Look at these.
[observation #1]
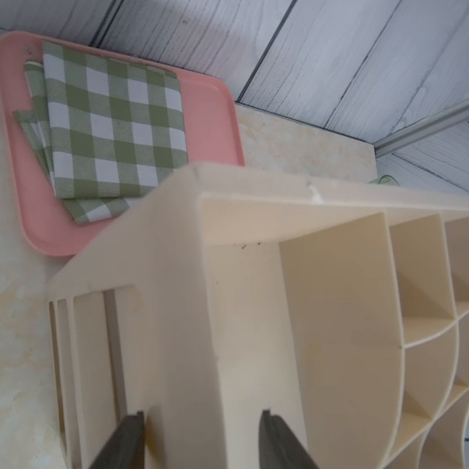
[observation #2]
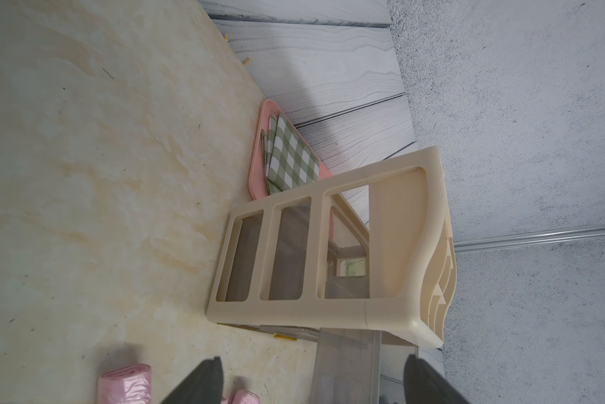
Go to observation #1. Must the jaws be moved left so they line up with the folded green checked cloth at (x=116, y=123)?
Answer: yes
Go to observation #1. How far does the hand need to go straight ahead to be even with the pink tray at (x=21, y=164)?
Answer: 0.234 m
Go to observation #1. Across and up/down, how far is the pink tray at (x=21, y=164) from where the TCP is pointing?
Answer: 0.171 m to the left, 0.035 m up
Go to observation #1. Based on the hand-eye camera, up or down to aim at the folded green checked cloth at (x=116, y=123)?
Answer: up
